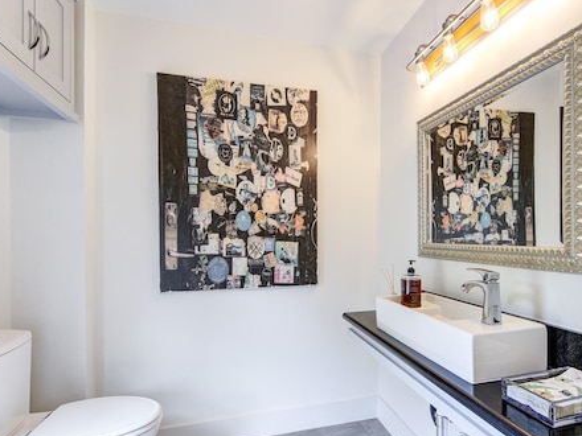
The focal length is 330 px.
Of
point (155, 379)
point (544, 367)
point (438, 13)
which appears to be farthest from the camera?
point (155, 379)

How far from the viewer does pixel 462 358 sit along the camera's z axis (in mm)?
899

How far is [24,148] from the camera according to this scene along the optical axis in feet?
5.76

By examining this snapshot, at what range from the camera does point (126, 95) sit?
196 cm

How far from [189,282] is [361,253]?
3.53 ft

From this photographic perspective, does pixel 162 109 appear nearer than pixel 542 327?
No

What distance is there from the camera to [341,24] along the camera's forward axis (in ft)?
6.38

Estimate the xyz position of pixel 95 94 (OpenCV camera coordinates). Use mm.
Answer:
(-1020, -649, 1920)

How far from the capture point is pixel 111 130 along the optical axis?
1.93m

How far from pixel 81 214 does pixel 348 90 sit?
1.69 metres

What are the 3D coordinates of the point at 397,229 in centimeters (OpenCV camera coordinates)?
(64, 7, 194)

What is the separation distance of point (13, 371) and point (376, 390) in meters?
1.93

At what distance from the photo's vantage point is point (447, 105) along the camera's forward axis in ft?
4.82

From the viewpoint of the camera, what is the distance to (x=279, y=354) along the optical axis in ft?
6.68

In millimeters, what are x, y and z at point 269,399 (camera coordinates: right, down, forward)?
(-123, 1121, 2009)

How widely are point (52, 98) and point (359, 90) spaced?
1.64 metres

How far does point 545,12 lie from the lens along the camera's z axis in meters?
1.02

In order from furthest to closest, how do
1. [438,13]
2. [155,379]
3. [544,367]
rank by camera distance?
[155,379] > [438,13] > [544,367]

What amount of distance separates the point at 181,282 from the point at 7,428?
0.88 meters

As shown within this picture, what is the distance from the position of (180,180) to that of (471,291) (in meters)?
1.57

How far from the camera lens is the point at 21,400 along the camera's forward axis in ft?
4.89

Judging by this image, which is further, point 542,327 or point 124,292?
point 124,292

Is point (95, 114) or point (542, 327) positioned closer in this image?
point (542, 327)
